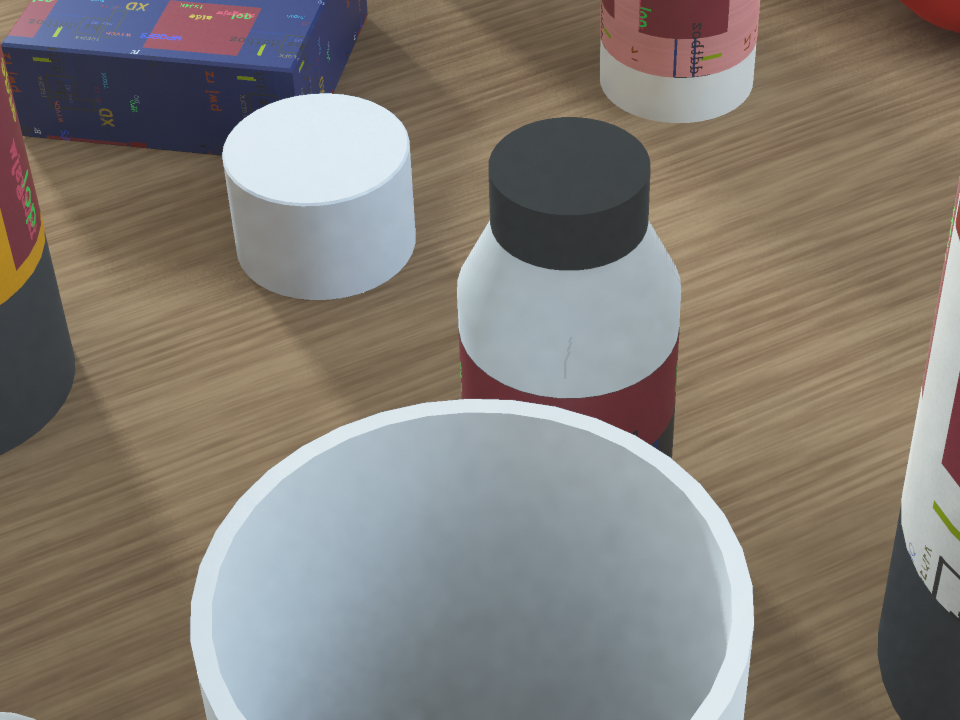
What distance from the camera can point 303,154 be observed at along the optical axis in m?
0.463

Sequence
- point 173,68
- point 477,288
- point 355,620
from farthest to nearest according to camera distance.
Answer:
point 173,68 → point 477,288 → point 355,620

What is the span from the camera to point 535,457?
0.299m

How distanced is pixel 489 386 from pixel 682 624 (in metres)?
0.083

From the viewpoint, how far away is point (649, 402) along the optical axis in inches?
14.52

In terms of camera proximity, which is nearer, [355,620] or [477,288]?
[355,620]

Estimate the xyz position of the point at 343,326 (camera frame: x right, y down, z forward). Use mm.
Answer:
(-33, -8, 462)

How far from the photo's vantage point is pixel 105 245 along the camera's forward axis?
48.8 cm

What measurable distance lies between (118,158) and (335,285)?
88 millimetres

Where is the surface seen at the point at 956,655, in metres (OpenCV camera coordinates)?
(0.087, 0.054, 0.343)

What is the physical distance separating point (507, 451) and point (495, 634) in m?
0.046

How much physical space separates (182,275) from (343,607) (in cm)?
18.3

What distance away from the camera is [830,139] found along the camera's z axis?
51.2 centimetres

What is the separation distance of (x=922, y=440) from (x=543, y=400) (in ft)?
0.234

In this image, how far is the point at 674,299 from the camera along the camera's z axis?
1.190ft

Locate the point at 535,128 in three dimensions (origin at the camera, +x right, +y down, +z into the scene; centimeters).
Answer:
(1.1, -4.4, 35.8)

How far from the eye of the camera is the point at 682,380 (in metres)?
0.444

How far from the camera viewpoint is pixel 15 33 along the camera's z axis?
1.659ft

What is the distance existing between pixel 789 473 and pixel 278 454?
0.115 metres

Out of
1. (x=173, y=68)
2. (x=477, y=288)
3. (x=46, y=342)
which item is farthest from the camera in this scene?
(x=173, y=68)

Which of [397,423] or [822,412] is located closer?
[397,423]

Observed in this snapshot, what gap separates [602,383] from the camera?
35.8cm

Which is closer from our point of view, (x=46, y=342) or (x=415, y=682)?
(x=415, y=682)
